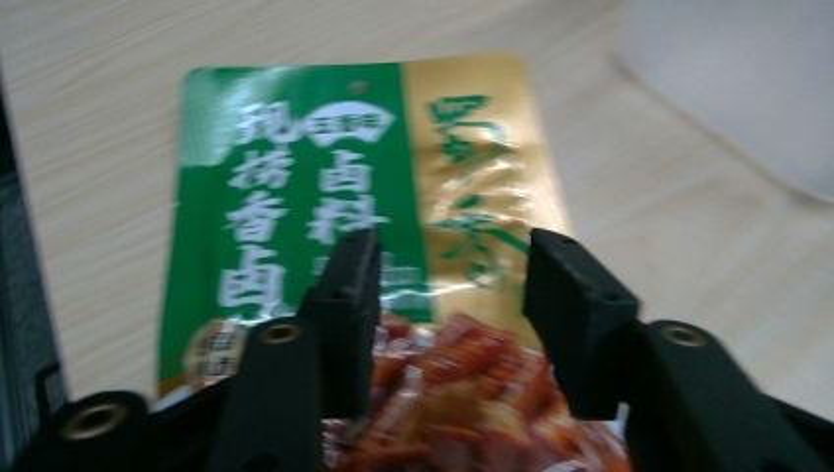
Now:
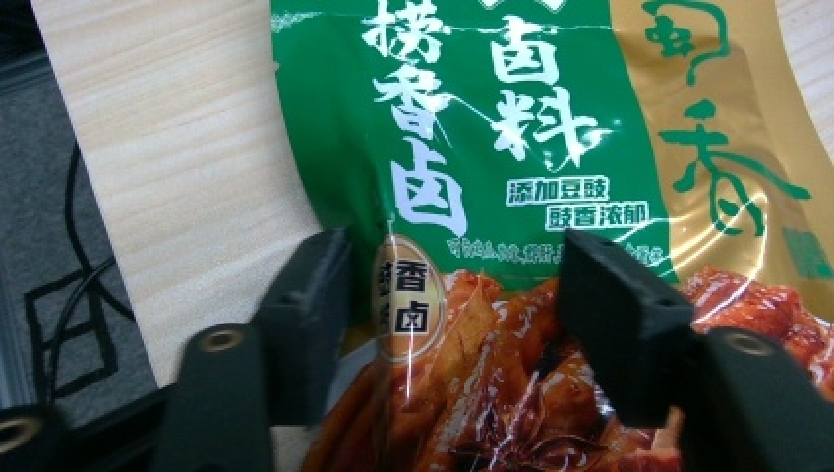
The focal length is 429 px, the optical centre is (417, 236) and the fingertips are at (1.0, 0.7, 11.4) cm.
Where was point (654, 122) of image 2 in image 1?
[434, 213]
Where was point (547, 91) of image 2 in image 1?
[353, 196]
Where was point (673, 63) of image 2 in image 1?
[456, 168]
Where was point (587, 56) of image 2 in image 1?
[394, 171]
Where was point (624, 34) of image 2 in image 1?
[419, 152]
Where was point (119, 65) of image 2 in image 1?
[75, 196]
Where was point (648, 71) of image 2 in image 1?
[437, 177]
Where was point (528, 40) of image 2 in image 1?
[349, 164]
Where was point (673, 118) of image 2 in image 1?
[450, 208]
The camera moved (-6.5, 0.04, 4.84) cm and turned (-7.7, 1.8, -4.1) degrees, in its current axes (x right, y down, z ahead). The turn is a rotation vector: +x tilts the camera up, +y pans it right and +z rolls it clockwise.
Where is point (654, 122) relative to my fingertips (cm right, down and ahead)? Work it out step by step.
In image 1: (434, 213)
Lens distortion: small
Corrected for the turn = (434, 213) rotated by (7.7, -1.8, 4.1) degrees = (424, 155)
Disparity in x = 424 − 654 = -230 px
Pixels from centre = 424 − 417 = 7 px
Depth = (focal length × move right − pixels from centre × move ahead) ÷ disparity = (429 × (-6.5) − 7 × 4.84) ÷ (-230) = (-2788.5 − 33.88) ÷ (-230) = -2822.38 ÷ (-230) = 12.3 cm
Right of the camera = (x − centre x) × depth ÷ focal length = (654 − 417) × 12.3 ÷ 429 = 6.8 cm
Down from the camera = (y − centre y) × depth ÷ focal length = (122 − 236) × 12.3 ÷ 429 = -3.3 cm
From the fingertips = (right, down, depth) − fingertips = (6.8, -3.3, 12.3) − (1.0, 0.7, 11.4) = (5.8, -4.0, 0.9) cm
Between the fingers? no
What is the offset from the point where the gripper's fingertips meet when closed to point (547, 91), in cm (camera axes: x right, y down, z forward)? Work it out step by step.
In image 1: (353, 196)
Lens distortion: small
Corrected for the turn = (353, 196) rotated by (7.7, -1.8, 4.1) degrees = (343, 131)
Disparity in x = 343 − 547 = -204 px
Pixels from centre = 343 − 417 = -74 px
Depth = (focal length × move right − pixels from centre × move ahead) ÷ disparity = (429 × (-6.5) − (-74) × 4.84) ÷ (-204) = (-2788.5 − (-358.16)) ÷ (-204) = -2430.34 ÷ (-204) = 11.9 cm
Right of the camera = (x − centre x) × depth ÷ focal length = (547 − 417) × 11.9 ÷ 429 = 3.6 cm
Down from the camera = (y − centre y) × depth ÷ focal length = (91 − 236) × 11.9 ÷ 429 = -4.0 cm
From the fingertips = (right, down, depth) − fingertips = (3.6, -4.0, 11.9) − (1.0, 0.7, 11.4) = (2.6, -4.7, 0.5) cm
Between the fingers? no
